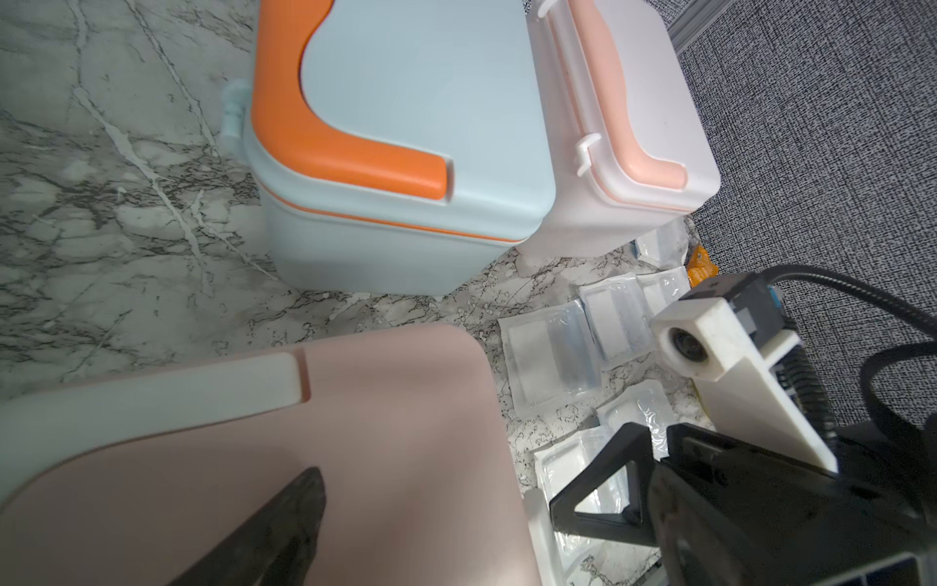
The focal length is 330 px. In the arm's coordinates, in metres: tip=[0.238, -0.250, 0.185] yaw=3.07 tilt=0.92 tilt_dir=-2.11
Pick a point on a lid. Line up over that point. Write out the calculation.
Lid: at (392, 108)
Going straight down, the gripper lands at: (451, 474)
Gap right in the picture: about -0.030 m
Gap up in the picture: about 0.138 m
Picture right, in the arm's axes = (cos(yaw), sin(yaw)) = (cos(3.07), sin(3.07)) = (-0.997, 0.072)
Picture up, in the arm's axes = (-sin(yaw), cos(yaw)) = (-0.072, -0.997)
Move = gap right * picture right + gap up * picture up = -0.030 * (-0.997, 0.072) + 0.138 * (-0.072, -0.997) = (0.020, -0.140) m
New position = tip + move = (0.238, -0.250) + (0.020, -0.140) = (0.258, -0.390) m
Length of the move = sqrt(0.020^2 + (-0.140)^2) = 0.141 m
Lined up already (within 0.02 m)? 0.141 >= 0.02, so no
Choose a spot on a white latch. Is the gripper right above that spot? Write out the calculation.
White latch: at (583, 161)
Going straight down, the gripper lands at: (451, 474)
Gap right in the picture: about 0.123 m
Gap up in the picture: about 0.191 m
Picture right, in the arm's axes = (cos(yaw), sin(yaw)) = (cos(3.07), sin(3.07)) = (-0.997, 0.072)
Picture up, in the arm's axes = (-sin(yaw), cos(yaw)) = (-0.072, -0.997)
Move = gap right * picture right + gap up * picture up = 0.123 * (-0.997, 0.072) + 0.191 * (-0.072, -0.997) = (-0.136, -0.182) m
New position = tip + move = (0.238, -0.250) + (-0.136, -0.182) = (0.102, -0.432) m
Length of the move = sqrt((-0.136)^2 + (-0.182)^2) = 0.227 m
Lined up (within 0.02 m)? 0.227 >= 0.02, so no
